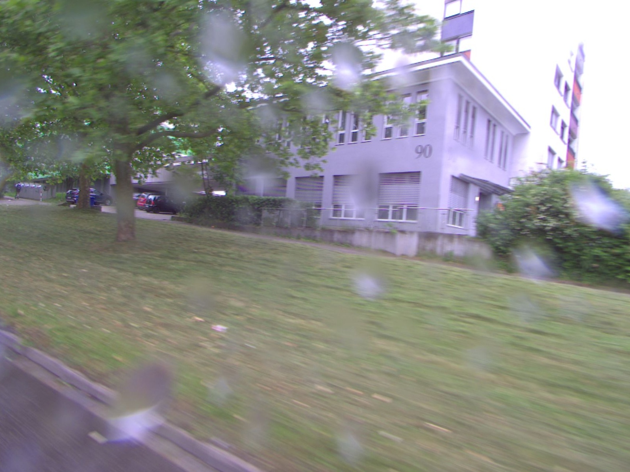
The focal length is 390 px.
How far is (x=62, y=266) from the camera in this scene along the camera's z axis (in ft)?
25.6

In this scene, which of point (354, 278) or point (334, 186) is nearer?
point (354, 278)

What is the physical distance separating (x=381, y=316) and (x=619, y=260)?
1085 cm

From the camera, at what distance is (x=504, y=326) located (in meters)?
5.44

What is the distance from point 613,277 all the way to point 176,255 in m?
13.3

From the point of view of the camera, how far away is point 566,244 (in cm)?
1252

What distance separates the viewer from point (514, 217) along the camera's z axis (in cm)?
1384

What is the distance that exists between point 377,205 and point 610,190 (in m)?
9.58

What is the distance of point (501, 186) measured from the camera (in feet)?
75.2

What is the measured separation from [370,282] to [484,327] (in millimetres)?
2774

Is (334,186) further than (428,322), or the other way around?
(334,186)

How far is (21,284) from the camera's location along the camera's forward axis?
20.1 ft

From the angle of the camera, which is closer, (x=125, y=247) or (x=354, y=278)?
(x=354, y=278)

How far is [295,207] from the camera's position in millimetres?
20011

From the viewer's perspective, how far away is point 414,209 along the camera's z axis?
17.9m

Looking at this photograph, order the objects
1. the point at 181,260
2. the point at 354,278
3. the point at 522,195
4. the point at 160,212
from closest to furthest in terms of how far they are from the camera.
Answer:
the point at 354,278 < the point at 181,260 < the point at 522,195 < the point at 160,212

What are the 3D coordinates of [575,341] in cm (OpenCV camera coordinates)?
(349, 136, 501)

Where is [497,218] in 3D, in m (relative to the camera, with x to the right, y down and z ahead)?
(7.20, -0.68, 15.05)

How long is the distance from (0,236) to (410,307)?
12047 mm

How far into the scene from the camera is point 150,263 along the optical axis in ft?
29.2

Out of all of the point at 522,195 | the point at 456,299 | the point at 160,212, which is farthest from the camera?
the point at 160,212

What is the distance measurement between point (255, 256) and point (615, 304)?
8455mm

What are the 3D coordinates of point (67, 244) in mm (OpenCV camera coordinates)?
(-6883, 246, 11142)
